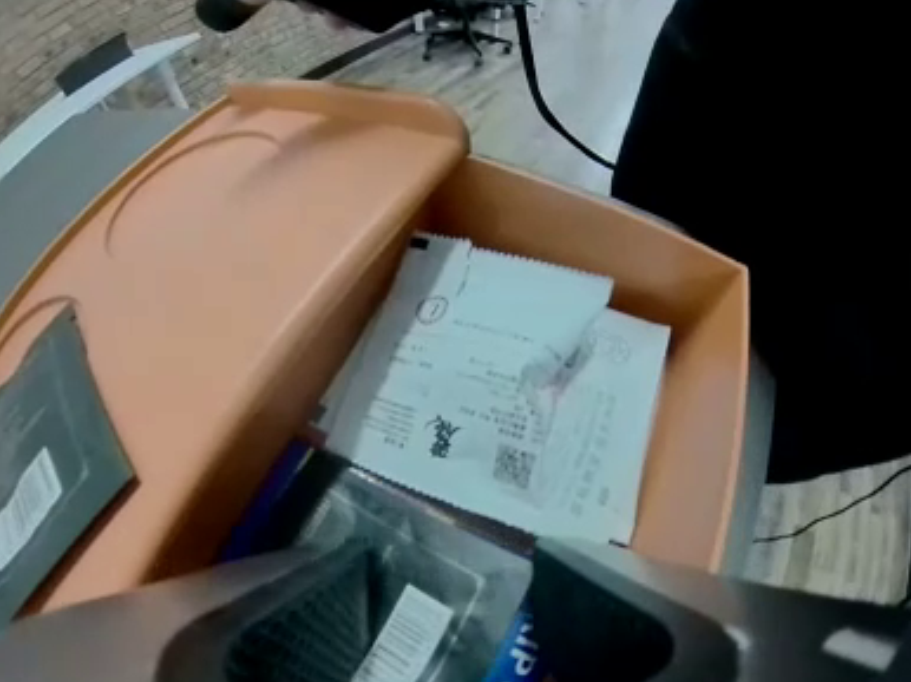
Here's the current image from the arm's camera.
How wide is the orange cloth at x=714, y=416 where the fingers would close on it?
orange cloth not found

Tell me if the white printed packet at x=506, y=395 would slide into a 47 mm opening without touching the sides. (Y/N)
N

